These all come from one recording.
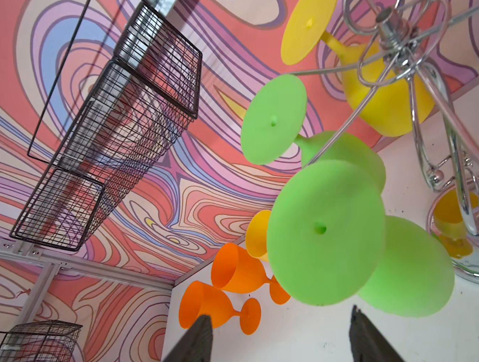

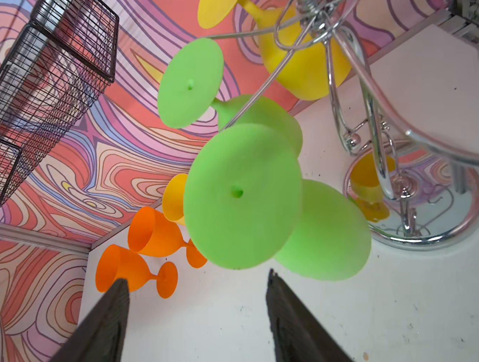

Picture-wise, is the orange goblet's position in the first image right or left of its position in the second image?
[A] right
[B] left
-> [A]
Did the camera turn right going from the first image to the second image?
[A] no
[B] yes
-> [B]
